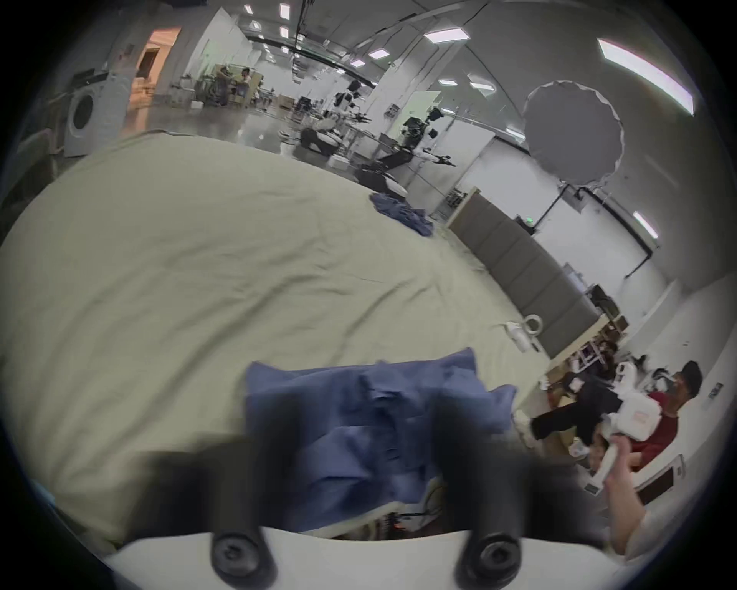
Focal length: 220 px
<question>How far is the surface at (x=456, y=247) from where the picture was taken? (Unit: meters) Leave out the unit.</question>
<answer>1.149</answer>
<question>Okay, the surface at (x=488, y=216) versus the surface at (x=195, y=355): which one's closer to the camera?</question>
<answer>surface at (x=195, y=355)</answer>
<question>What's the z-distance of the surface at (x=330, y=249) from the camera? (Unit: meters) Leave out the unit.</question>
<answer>0.446</answer>
